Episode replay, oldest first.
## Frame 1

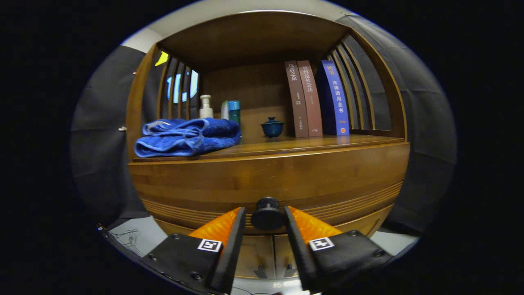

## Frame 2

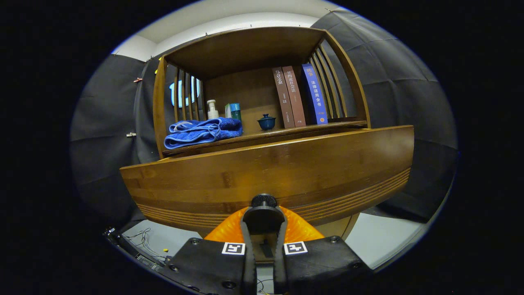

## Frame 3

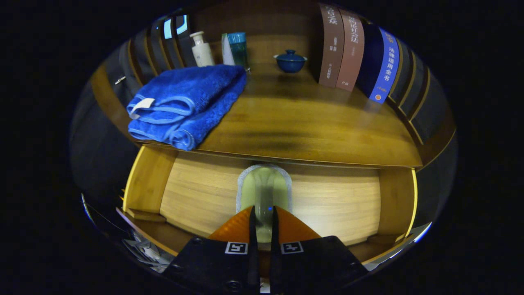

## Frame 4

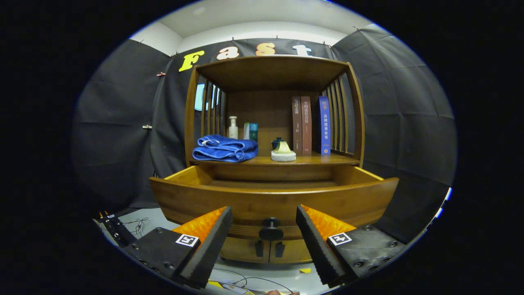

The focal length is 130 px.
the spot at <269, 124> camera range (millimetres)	675
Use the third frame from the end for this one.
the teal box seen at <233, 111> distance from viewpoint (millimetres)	474
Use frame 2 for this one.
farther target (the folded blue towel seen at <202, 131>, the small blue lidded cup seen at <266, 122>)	small blue lidded cup
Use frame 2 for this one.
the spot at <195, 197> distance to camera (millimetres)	154
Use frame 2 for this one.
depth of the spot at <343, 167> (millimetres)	144
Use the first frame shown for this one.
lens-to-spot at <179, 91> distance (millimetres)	321
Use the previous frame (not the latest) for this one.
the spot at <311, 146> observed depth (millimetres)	146
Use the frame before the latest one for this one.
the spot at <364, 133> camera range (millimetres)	151
